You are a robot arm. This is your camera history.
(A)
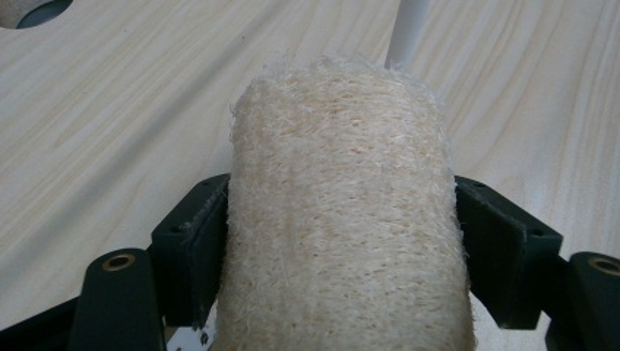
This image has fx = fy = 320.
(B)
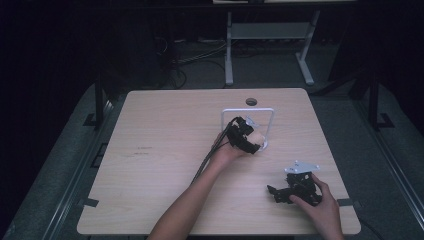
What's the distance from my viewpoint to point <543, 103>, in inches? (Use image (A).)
6.1 in
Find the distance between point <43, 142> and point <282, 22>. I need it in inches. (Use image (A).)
5.3 in
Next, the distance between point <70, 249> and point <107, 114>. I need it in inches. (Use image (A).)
2.6 in
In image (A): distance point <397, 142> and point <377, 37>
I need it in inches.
5.3 in
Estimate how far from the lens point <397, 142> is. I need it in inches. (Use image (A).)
2.4 in
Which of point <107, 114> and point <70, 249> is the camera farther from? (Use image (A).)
point <107, 114>
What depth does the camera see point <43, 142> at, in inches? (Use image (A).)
5.8 in
